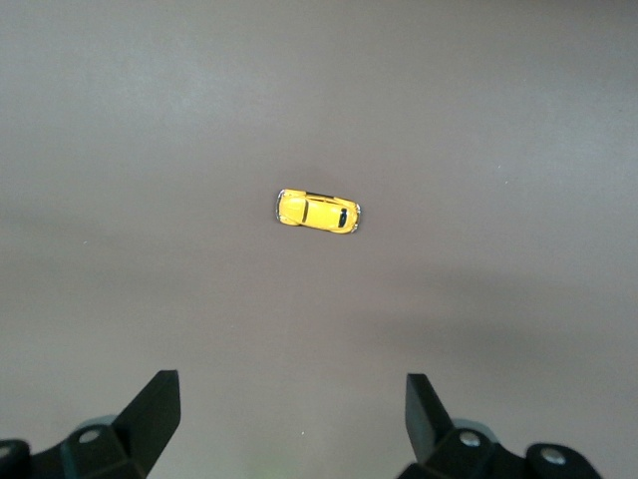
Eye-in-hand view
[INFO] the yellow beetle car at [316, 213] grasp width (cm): 4.3
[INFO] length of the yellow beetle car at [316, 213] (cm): 11.2
